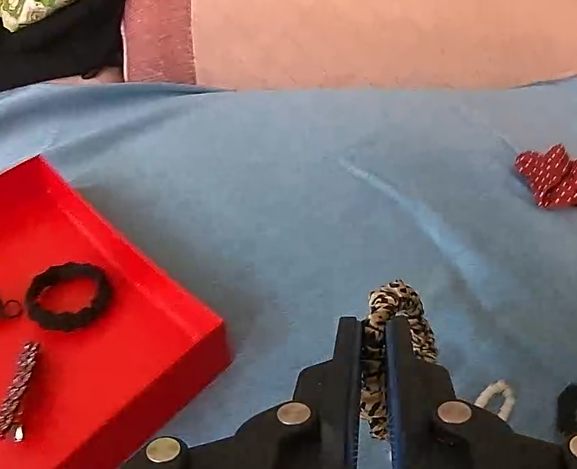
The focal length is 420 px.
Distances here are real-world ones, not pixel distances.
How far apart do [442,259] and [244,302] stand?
0.435 ft

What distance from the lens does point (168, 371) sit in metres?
0.171

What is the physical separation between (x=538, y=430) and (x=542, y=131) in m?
0.385

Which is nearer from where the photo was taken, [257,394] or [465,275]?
[257,394]

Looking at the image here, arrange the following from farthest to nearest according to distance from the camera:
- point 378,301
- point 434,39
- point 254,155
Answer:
1. point 434,39
2. point 254,155
3. point 378,301

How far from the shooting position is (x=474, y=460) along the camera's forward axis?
0.063 metres

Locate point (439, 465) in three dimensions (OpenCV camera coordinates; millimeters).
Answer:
(27, 45, 69)

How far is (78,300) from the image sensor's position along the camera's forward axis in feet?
0.777

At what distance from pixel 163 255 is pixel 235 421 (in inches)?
4.98

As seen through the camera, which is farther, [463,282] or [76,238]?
[76,238]

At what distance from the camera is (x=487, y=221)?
30.0cm

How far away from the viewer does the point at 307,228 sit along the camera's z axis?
0.295 metres

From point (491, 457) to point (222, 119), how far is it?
16.14 inches

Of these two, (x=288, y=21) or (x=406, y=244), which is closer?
(x=406, y=244)

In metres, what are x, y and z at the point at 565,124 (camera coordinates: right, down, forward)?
(0.346, -0.140, 0.439)

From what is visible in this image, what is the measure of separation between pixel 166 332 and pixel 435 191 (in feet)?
0.761

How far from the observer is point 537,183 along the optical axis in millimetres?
315

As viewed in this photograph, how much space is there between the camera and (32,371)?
0.192 meters

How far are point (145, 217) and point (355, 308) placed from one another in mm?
167

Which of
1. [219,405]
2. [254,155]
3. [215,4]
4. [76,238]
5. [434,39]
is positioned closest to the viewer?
[219,405]

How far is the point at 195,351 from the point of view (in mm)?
183

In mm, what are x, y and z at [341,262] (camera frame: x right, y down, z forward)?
(34, 18, 270)

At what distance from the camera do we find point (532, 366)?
201 millimetres
